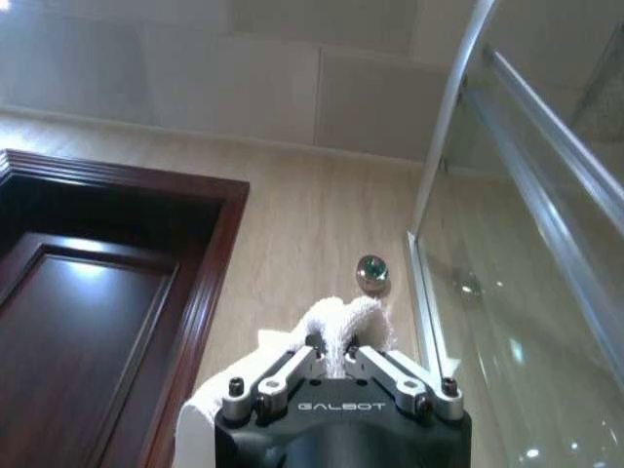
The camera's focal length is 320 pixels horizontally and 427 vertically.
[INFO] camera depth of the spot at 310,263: 36.1 inches.
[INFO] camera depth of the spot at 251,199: 41.9 inches.
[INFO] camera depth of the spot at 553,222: 17.2 inches.
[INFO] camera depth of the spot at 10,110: 49.7 inches.
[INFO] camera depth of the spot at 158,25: 41.6 inches.
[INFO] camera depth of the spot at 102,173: 41.3 inches.
